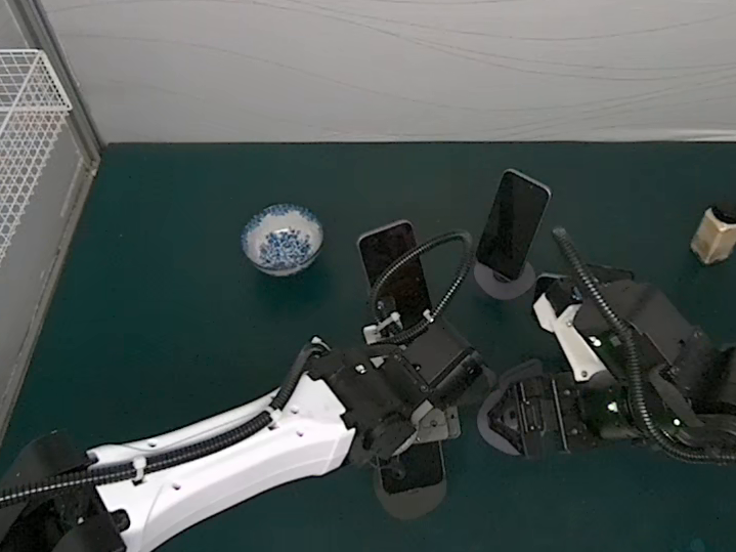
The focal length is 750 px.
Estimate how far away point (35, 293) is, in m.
1.107
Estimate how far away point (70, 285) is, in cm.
108.9
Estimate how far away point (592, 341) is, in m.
0.561
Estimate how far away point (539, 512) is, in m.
0.862
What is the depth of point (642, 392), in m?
0.536
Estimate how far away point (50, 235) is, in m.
1.174
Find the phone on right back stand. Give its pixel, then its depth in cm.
(516, 210), 110.1 cm
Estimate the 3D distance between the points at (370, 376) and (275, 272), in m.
0.482
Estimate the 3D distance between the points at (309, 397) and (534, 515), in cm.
43.1
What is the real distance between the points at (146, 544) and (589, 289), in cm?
32.6
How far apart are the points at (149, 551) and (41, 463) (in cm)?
8.4
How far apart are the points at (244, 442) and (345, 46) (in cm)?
74.8
